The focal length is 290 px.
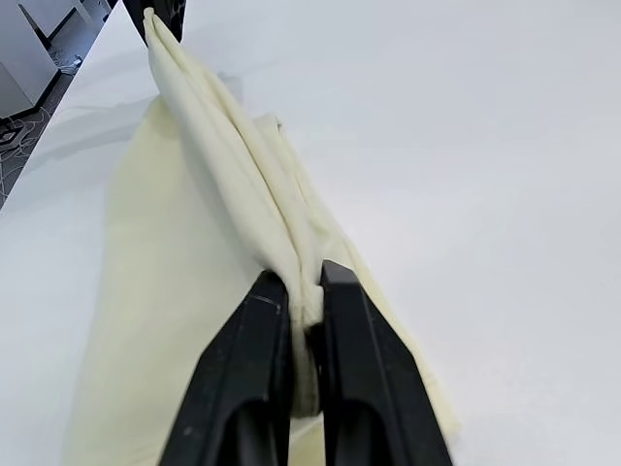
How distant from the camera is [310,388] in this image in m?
0.072

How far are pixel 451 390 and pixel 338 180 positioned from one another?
13.2cm

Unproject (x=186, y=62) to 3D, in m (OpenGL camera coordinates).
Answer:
(-0.065, 0.098, -0.155)

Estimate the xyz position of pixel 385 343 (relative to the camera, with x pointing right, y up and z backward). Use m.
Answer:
(0.016, -0.019, -0.061)

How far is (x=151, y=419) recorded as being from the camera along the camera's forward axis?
0.417 ft

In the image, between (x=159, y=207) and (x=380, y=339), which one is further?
(x=159, y=207)

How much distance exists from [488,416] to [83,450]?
0.550 feet

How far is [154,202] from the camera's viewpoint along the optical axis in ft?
0.633

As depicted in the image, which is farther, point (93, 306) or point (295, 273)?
point (93, 306)

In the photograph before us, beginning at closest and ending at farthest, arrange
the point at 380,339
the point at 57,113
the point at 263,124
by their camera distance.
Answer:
the point at 380,339 < the point at 263,124 < the point at 57,113

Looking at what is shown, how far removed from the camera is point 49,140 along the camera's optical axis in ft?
1.009

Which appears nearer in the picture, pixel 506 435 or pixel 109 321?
pixel 506 435

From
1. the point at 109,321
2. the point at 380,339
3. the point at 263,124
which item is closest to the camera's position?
the point at 380,339

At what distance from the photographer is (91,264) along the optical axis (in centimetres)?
19.1

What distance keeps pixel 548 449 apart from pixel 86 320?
0.221 meters

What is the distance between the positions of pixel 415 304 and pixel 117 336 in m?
0.149

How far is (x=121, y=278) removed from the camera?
0.556 ft

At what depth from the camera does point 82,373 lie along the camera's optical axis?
0.146 m

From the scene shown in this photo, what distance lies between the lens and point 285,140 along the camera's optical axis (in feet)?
0.723

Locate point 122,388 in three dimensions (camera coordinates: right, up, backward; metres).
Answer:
(-0.086, -0.064, -0.136)

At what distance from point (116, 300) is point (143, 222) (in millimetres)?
51

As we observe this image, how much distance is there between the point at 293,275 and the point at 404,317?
80mm

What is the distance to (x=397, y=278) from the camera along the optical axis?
147mm
